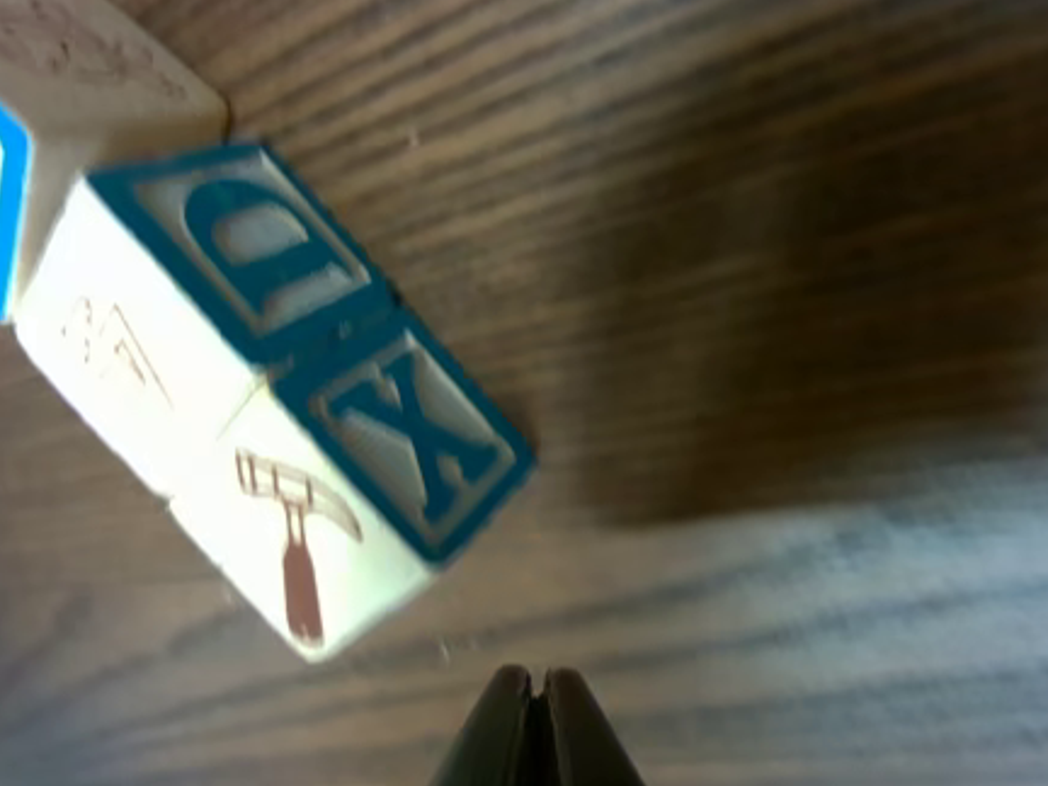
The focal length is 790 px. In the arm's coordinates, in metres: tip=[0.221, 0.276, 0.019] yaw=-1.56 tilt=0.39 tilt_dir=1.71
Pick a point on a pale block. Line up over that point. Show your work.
Pale block: pixel (10, 88)
Where the gripper would land: (606, 573)
Error right in the picture ≈ -0.065 m
Error up in the picture ≈ 0.068 m
Picture right, in the arm's axes = (cos(yaw), sin(yaw)) = (cos(-1.56), sin(-1.56)) = (0.011, -1.000)
Picture up, in the arm's axes = (-sin(yaw), cos(yaw)) = (1.000, 0.011)
Move = error right · picture right + error up · picture up = -0.065 · (0.011, -1.000) + 0.068 · (1.000, 0.011) = (0.067, 0.066) m
Target = tip + move = (0.221, 0.276) + (0.067, 0.066) = (0.288, 0.342) m
Length of the move = √(0.067² + 0.066²) = 0.094 m
Lined up to begin with (within 0.02 m)? 0.094 ≥ 0.02, so no
